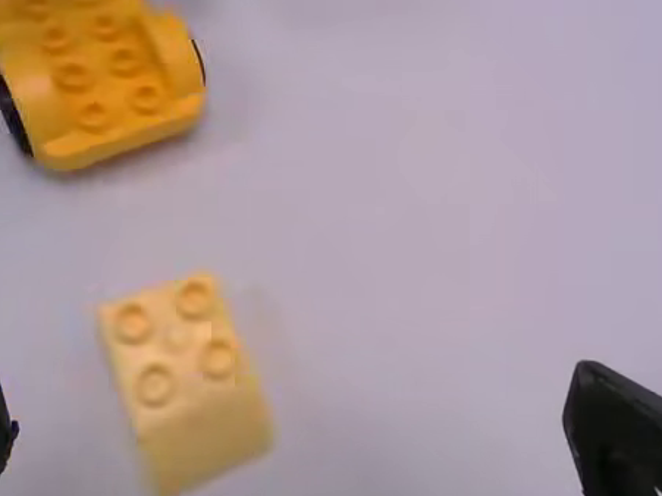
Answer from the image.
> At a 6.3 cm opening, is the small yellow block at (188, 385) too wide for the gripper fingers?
nope
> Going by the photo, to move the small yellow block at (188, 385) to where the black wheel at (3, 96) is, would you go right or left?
left
